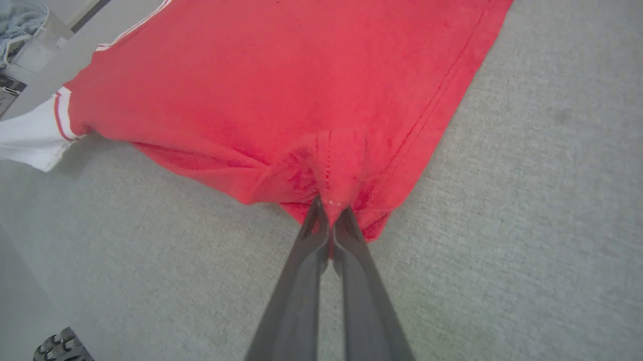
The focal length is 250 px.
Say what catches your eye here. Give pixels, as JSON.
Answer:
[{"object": "pale bin", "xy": [30, 30]}]

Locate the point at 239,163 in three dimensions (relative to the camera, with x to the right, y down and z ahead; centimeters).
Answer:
(-5.6, -1.1, 17.0)

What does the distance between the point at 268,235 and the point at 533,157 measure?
0.169 m

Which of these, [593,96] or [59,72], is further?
[59,72]

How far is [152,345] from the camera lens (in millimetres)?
166

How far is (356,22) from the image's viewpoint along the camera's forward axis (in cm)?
21.1

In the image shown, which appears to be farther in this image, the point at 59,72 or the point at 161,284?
the point at 59,72

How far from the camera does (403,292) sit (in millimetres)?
133

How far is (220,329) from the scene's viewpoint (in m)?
0.155

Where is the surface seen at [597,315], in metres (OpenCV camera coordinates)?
(0.128, 0.063, 0.108)

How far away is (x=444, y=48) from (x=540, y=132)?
0.086 metres

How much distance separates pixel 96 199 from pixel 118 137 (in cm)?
7.3

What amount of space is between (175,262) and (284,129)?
0.415 ft

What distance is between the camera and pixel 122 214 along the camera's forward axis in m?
0.212

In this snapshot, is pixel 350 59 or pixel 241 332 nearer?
pixel 241 332

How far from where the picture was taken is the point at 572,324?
0.110 meters

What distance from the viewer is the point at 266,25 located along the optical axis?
0.798 feet

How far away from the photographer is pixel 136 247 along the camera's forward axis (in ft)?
0.644
